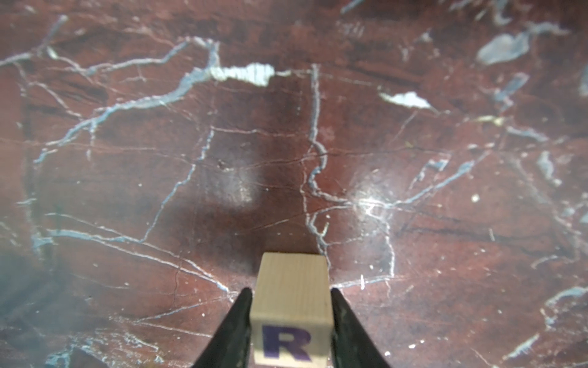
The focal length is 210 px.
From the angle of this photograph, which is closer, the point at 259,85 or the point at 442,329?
the point at 259,85

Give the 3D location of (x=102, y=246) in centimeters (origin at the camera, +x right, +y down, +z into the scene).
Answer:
(-9.4, 3.1, 10.5)

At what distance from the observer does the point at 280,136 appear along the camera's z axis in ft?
0.247

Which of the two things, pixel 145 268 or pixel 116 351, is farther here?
pixel 116 351

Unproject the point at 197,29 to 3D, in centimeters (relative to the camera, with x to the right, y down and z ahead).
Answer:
(-2.8, -4.3, 6.3)

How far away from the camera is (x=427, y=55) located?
6.2 centimetres

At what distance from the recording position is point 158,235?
9.9 cm

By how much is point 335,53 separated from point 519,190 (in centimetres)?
8.4

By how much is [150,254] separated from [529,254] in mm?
175

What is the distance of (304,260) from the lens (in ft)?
0.307

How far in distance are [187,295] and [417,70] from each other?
0.143 meters

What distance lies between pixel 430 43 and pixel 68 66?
118mm

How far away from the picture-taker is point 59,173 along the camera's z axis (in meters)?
0.088

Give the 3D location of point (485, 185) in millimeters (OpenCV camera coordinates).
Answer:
(74, 2, 78)

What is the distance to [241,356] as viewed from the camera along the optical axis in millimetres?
76

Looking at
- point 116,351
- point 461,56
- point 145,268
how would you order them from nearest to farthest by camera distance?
point 461,56 → point 145,268 → point 116,351

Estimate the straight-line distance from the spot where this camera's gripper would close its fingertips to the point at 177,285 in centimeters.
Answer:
6.4

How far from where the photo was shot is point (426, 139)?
72 mm

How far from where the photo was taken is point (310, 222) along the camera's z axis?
0.295ft

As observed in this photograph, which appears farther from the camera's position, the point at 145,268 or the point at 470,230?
the point at 145,268

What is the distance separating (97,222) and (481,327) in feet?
0.664

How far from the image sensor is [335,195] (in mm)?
84

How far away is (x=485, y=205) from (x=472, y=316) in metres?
0.065

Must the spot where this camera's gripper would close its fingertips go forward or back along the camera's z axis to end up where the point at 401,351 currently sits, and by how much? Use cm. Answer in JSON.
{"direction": "forward", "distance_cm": 2.9}

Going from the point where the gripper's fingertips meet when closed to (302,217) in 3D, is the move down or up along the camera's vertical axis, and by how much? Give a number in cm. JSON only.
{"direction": "up", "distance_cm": 3.6}

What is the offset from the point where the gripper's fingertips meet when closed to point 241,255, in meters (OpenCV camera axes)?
(-0.024, -0.017, 0.005)

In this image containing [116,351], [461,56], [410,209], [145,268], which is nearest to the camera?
[461,56]
